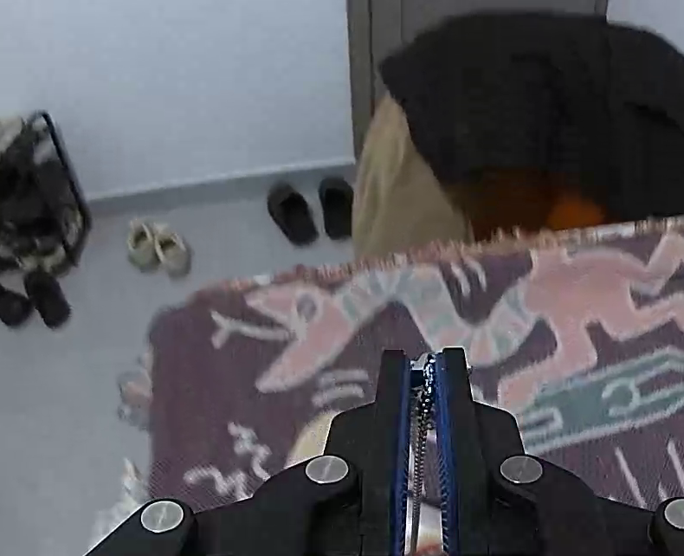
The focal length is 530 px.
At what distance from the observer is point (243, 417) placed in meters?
0.432

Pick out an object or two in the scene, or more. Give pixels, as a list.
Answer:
- thin chain (419,435)

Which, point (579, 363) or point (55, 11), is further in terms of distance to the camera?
point (55, 11)

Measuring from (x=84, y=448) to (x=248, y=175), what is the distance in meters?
1.077

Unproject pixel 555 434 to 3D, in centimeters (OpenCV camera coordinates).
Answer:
(16.7, 13.0, 39.3)

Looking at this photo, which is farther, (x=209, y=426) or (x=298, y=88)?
(x=298, y=88)

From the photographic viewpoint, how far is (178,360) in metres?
0.463

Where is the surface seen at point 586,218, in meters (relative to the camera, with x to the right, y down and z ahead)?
(0.358, -0.083, 0.722)

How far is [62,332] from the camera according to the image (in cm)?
150.3

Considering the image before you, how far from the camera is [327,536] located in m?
0.076

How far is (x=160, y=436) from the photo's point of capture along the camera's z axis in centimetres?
41.6

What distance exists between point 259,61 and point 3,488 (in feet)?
4.784

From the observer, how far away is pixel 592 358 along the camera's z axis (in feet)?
1.441

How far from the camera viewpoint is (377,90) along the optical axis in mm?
1674

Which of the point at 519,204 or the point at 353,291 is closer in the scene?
the point at 353,291

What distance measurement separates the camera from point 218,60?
60.62 inches

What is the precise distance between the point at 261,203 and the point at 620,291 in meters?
1.531

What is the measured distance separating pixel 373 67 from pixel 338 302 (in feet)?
4.344
